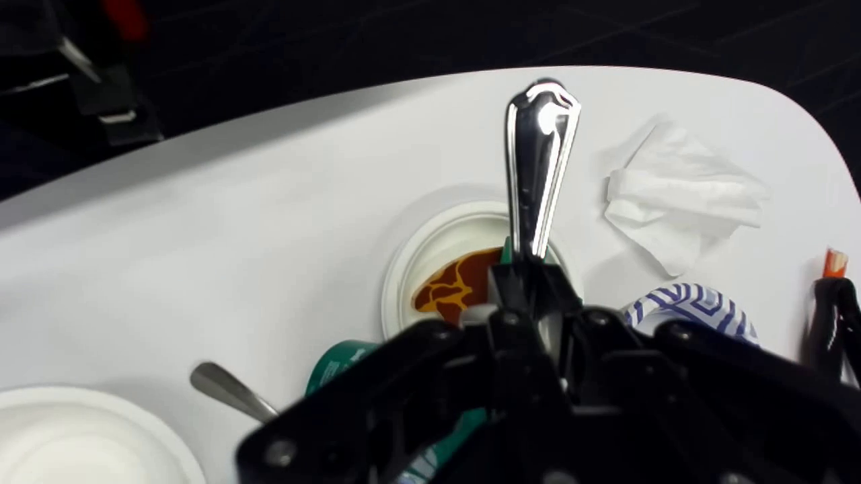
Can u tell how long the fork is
2 inches
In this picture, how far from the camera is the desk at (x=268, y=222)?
13 inches
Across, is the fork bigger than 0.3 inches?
yes
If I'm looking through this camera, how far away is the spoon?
12 inches
